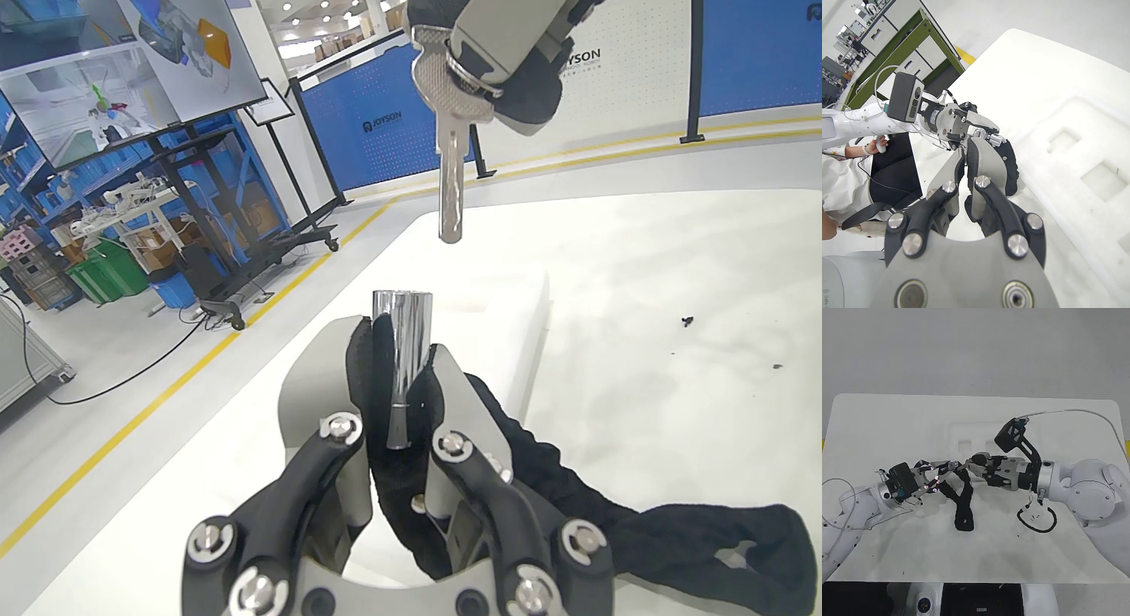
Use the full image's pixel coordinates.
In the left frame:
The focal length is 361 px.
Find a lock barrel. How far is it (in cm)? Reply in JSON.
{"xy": [403, 313], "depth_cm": 11.4}
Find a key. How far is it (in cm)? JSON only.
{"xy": [450, 177], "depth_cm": 11.0}
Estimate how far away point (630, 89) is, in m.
2.200
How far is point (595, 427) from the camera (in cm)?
25.4
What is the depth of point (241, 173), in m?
2.744
